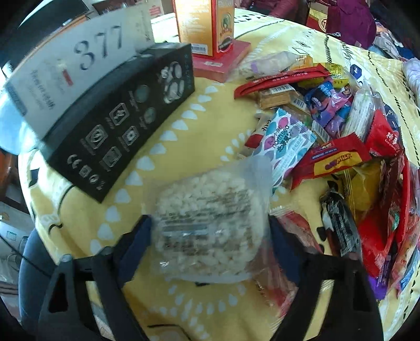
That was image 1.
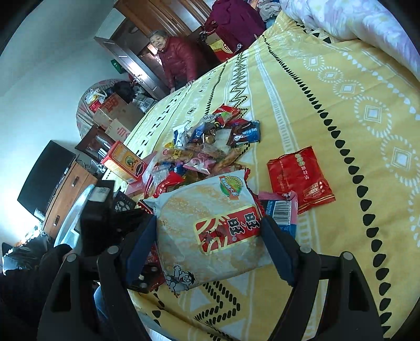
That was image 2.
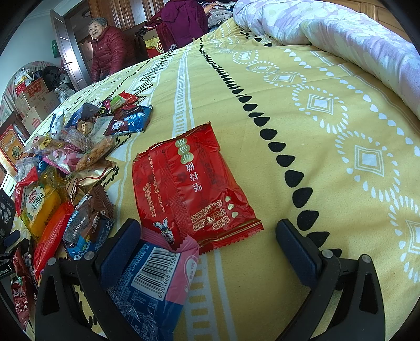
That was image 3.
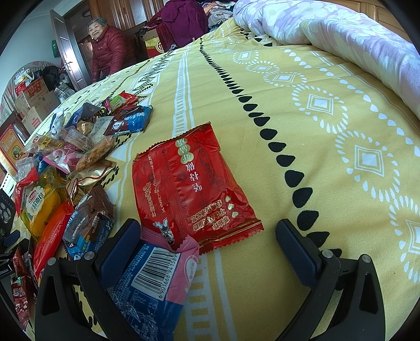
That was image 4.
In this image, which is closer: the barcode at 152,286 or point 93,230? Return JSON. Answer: {"answer": "barcode at 152,286"}
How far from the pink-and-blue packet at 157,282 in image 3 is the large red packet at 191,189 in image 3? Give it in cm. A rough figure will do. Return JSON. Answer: {"answer_cm": 6}
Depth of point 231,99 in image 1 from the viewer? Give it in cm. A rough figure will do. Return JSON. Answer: {"answer_cm": 19}
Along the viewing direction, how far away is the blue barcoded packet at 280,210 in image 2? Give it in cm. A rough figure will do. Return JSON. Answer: {"answer_cm": 17}
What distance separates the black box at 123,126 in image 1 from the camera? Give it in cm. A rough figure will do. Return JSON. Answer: {"answer_cm": 13}
